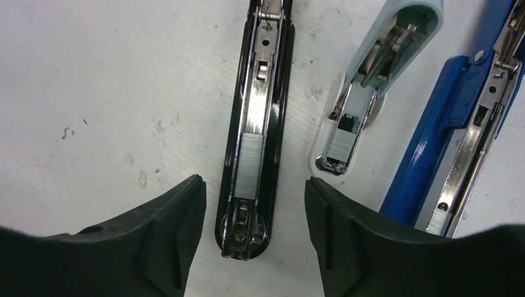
How wide does the silver staple strip at (x=250, y=154) measure (inches)?
Answer:
0.5
What's the span of the silver staple strip at (x=250, y=154) along its longest direction (inches)?
Answer:
1.4
For the log: distance between the silver staple strip at (x=250, y=154) and the blue stapler at (x=478, y=83) (inches)?
Answer:
5.0
